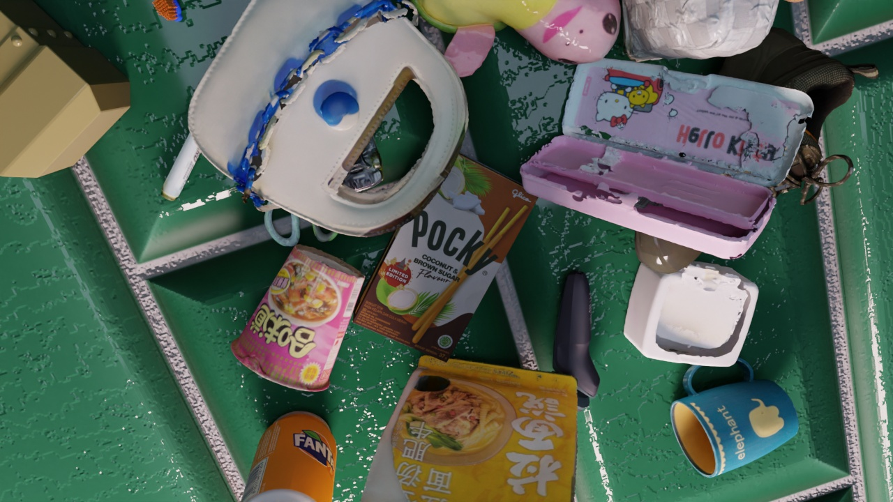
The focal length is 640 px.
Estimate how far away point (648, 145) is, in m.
0.499
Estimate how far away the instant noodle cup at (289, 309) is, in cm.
58.7
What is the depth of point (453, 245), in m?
0.595
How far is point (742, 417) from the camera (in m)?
0.629
